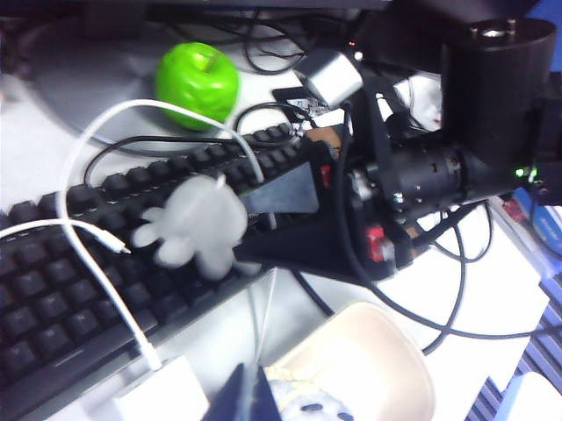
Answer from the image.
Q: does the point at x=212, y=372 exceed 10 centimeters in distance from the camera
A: yes
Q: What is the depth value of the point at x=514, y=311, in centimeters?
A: 52.2 centimeters
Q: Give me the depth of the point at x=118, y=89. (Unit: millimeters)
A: 402 millimeters
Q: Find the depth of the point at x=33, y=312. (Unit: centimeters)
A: 24.6 centimeters
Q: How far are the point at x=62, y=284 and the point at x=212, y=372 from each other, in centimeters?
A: 12.7 centimeters
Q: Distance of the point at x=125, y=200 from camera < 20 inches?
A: yes
